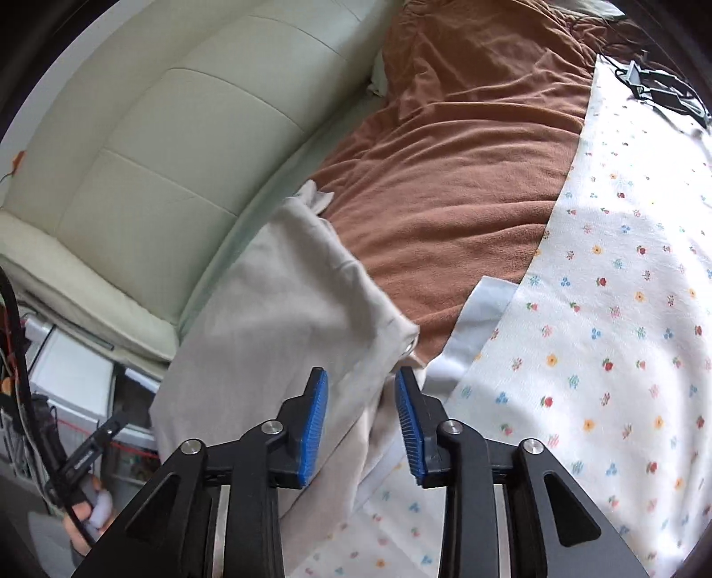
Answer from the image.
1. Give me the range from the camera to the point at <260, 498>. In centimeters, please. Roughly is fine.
Roughly 5 cm.
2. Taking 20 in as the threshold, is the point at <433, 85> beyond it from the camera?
No.
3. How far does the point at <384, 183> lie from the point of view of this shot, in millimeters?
I'd estimate 230 mm.
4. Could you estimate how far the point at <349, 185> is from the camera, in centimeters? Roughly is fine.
Maybe 27 cm.
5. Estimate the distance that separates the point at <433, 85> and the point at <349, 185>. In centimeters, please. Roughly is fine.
It comes to 18 cm.
